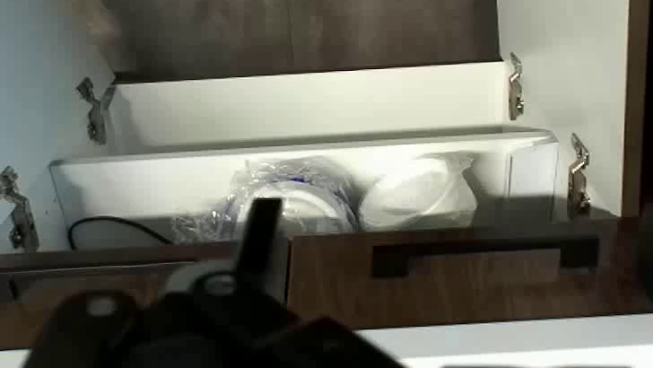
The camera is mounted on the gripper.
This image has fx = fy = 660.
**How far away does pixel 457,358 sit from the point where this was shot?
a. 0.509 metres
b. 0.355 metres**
a. 0.509 metres

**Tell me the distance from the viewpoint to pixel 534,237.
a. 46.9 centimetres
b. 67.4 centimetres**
b. 67.4 centimetres

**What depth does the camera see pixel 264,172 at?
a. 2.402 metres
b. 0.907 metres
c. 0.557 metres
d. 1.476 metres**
b. 0.907 metres

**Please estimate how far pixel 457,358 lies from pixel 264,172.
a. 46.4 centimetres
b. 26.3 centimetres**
a. 46.4 centimetres

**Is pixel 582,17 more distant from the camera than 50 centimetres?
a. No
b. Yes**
b. Yes

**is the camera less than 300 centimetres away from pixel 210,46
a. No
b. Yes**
b. Yes

